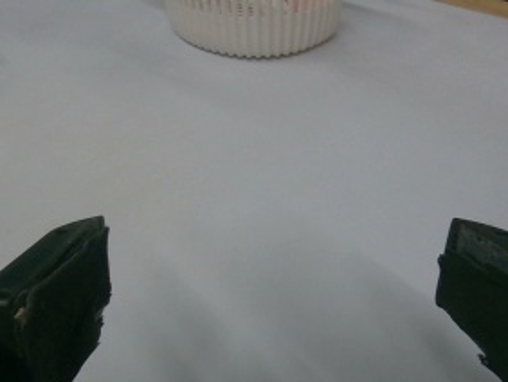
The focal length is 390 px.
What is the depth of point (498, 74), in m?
0.26
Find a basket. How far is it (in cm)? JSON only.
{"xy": [254, 22], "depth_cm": 26.9}
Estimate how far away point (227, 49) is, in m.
0.29
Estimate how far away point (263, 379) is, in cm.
13.3
